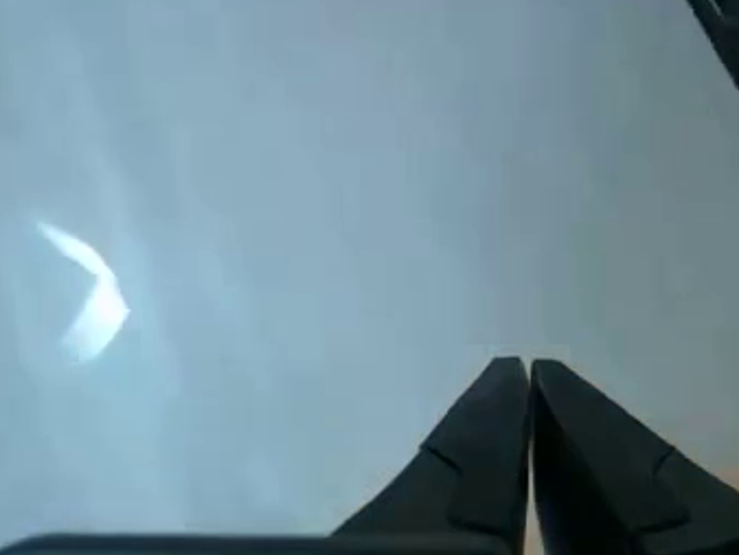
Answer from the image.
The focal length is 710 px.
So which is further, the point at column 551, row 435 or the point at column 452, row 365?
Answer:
The point at column 452, row 365.
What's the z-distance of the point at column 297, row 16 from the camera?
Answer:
Roughly 25.2 cm.
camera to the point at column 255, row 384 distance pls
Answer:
Roughly 20.2 cm.
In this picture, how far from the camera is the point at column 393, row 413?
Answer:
Roughly 21.1 cm.
